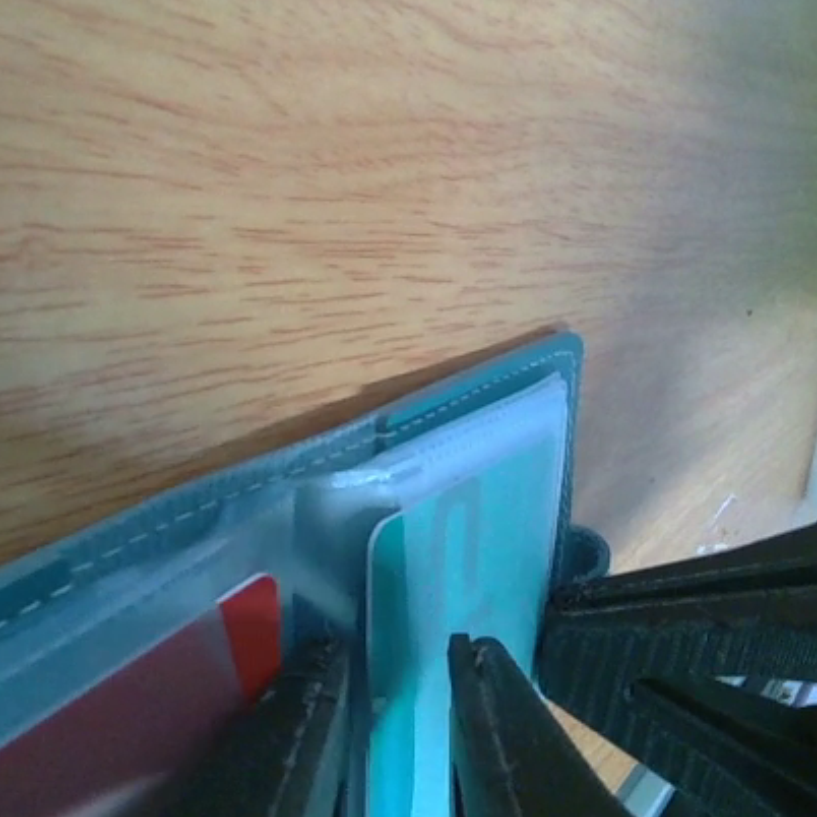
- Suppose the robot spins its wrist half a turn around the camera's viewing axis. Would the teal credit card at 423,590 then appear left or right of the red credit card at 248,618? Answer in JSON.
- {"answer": "left"}
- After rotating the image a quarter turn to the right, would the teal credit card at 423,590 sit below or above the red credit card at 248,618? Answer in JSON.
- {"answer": "below"}
